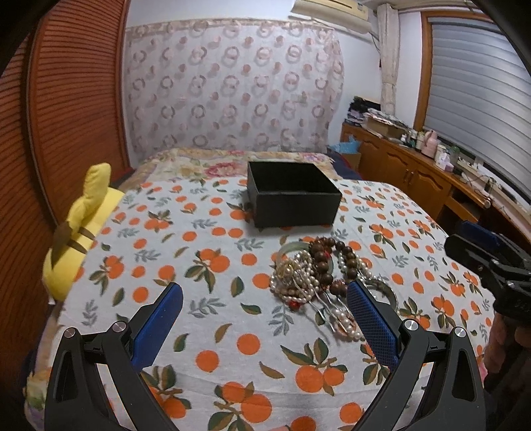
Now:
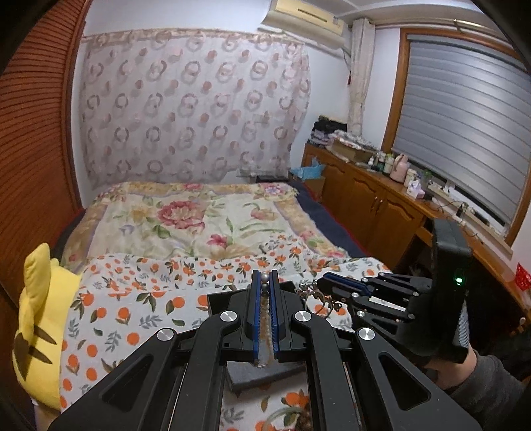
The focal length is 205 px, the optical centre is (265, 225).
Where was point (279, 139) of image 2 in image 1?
[317, 117]
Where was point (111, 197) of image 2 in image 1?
[160, 158]
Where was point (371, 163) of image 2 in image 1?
[403, 139]
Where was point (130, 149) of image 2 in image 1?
[176, 125]
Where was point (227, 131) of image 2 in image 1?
[268, 109]
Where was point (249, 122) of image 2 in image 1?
[288, 102]
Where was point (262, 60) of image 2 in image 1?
[295, 45]
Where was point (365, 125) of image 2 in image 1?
[397, 105]
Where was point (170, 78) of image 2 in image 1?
[211, 62]
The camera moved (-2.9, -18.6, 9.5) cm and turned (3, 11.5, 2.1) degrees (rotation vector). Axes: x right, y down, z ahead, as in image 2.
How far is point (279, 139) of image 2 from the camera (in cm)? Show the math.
In image 1: (317, 117)
Lens distortion: too large to triangulate
Depth ≈ 200.9 cm
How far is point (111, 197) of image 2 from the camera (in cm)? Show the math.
In image 1: (160, 158)
Lens distortion: too large to triangulate
Depth ≈ 92.1 cm
